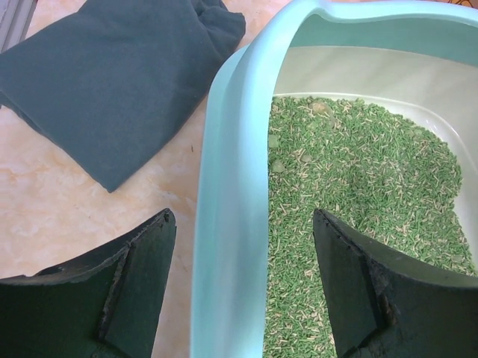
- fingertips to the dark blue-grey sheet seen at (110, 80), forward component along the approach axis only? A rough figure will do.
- ~19 centimetres
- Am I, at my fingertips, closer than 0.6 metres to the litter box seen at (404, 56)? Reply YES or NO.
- YES
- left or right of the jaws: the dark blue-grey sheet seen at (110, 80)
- left
